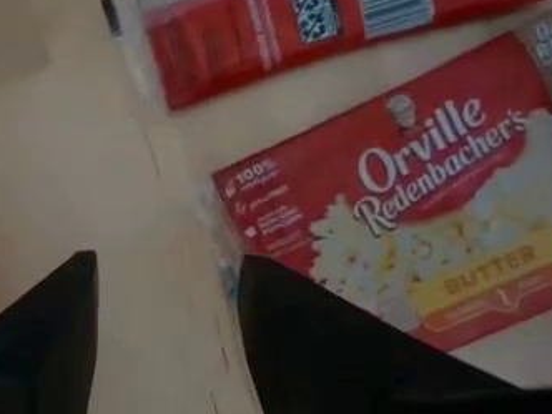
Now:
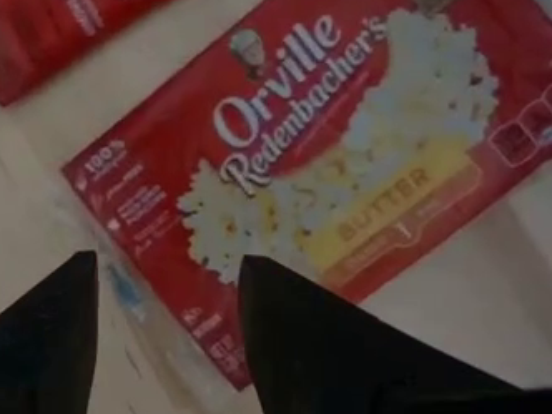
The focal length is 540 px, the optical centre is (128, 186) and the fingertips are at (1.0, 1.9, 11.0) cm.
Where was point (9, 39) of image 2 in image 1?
[195, 54]
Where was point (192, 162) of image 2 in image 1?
[330, 194]
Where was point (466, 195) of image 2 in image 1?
out of view
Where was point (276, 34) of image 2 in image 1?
[429, 104]
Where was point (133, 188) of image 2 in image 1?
[275, 205]
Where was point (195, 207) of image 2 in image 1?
[325, 233]
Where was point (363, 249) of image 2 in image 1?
[464, 305]
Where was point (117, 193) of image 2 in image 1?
[259, 206]
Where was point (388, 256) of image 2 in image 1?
[484, 317]
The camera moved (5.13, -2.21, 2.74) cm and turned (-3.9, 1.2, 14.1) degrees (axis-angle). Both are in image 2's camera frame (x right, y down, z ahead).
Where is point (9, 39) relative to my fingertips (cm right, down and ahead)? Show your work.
Same point in image 1: (195, 54)
Lens distortion: small
Without the rotation = (195, 54) rotated by (3.9, -1.2, -14.1) degrees = (146, 4)
Shift in x = 146 − 9 = 137 px
Pixels from centre = 146 − 128 = 18 px
Depth = (focal length × move right − pixels from centre × move ahead) / shift = (540 × 5.13 − 18 × 2.74) / 137 = (2770.2 − 49.32) / 137 = 2720.88 / 137 = 19.9 cm
Right of the camera = (x − centre x) × depth / focal length = (9 − 128) × 19.9 / 540 = -4.4 cm
Down from the camera = (y − centre y) × depth / focal length = (39 − 186) × 19.9 / 540 = -5.4 cm
Offset = (right, down, depth) − fingertips = (-4.4, -5.4, 19.9) − (1.0, 1.9, 11.0) = (-5.4, -7.3, 8.9) cm
Would closing now pinch that exact spot? no
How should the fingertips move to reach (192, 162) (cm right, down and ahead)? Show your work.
Same point in image 1: (330, 194)
Lens distortion: small
Without the rotation = (330, 194) rotated by (3.9, -1.2, -14.1) degrees = (310, 110)
Shift in x = 310 − 192 = 118 px
Pixels from centre = 310 − 128 = 182 px
Depth = (focal length × move right − pixels from centre × move ahead) / shift = (540 × 5.13 − 182 × 2.74) / 118 = (2770.2 − 498.68) / 118 = 2271.52 / 118 = 19.3 cm
Right of the camera = (x − centre x) × depth / focal length = (192 − 128) × 19.3 / 540 = 2.3 cm
Down from the camera = (y − centre y) × depth / focal length = (162 − 186) × 19.3 / 540 = -0.9 cm
Offset = (right, down, depth) − fingertips = (2.3, -0.9, 19.3) − (1.0, 1.9, 11.0) = (1.3, -2.8, 8.3) cm
Would closing now pinch that exact spot? no
